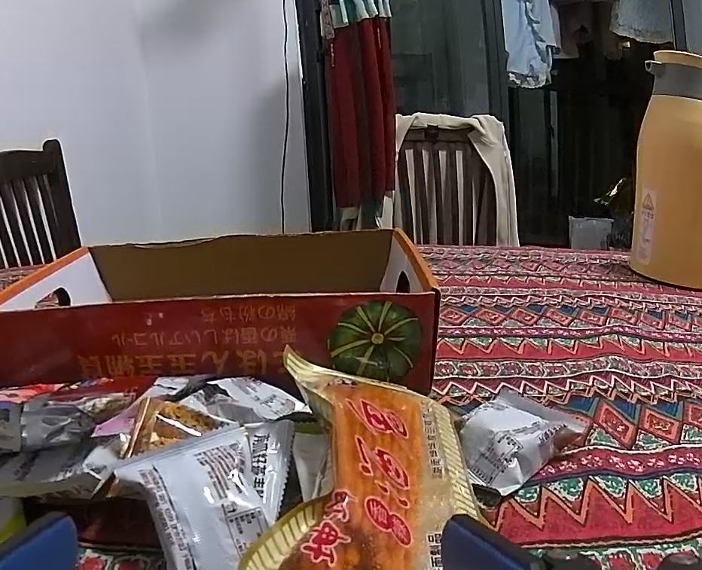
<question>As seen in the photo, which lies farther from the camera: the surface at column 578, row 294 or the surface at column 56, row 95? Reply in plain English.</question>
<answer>The surface at column 56, row 95, it's more distant.</answer>
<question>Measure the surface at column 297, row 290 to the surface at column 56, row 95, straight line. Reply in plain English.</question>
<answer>It comes to 116.3 centimeters.</answer>
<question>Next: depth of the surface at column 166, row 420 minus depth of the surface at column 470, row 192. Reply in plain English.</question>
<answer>Close to -152.8 centimeters.</answer>
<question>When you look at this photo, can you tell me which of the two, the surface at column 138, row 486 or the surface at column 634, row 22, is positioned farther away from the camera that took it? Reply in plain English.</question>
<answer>Farther: the surface at column 634, row 22</answer>
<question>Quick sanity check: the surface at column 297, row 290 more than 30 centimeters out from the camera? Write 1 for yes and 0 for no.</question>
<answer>1</answer>
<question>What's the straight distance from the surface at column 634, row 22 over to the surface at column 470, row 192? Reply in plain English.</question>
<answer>About 186.7 centimeters apart.</answer>
